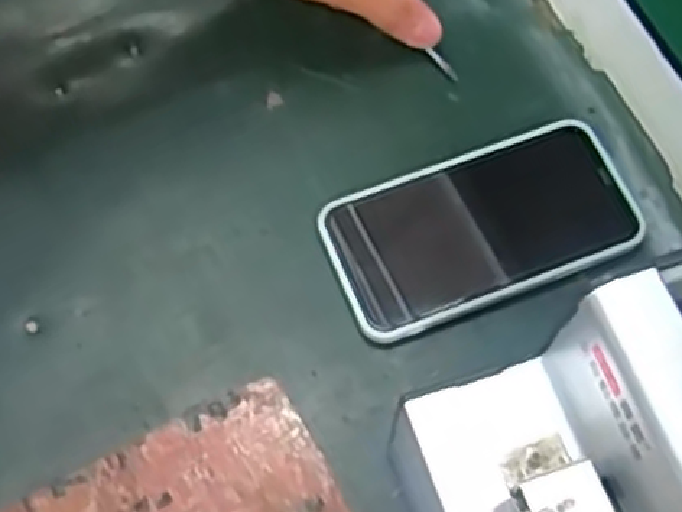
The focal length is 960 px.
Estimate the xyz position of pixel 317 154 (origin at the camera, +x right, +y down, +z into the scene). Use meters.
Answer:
(-0.012, -0.051, 0.482)

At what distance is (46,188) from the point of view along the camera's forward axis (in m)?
0.471

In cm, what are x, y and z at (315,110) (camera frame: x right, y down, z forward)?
(-1.3, -7.5, 49.4)

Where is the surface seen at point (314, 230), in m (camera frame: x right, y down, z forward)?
(-0.013, -0.012, 0.462)

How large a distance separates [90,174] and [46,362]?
9.8 centimetres

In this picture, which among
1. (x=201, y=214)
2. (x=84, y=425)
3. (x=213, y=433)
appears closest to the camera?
(x=213, y=433)

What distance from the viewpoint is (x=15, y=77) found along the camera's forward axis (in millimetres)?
497

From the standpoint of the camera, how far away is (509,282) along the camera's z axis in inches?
17.49

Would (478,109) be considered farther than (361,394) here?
Yes

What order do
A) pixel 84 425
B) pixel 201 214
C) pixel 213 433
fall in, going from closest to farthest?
pixel 213 433
pixel 84 425
pixel 201 214

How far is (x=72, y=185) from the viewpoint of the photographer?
470mm

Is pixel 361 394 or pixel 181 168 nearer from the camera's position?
pixel 361 394

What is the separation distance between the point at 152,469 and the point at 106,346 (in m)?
0.083

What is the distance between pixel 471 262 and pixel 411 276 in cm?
2.9

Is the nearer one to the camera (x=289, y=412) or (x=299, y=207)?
(x=289, y=412)

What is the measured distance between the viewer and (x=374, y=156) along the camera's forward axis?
1.572 feet

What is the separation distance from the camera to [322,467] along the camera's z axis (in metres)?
0.376

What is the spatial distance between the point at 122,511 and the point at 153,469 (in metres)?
0.019

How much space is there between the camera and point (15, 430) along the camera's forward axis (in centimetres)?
41.7

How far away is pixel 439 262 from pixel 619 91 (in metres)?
0.137

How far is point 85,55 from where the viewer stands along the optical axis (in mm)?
502

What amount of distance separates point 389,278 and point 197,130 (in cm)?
12.6

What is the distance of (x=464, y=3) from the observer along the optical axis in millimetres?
515
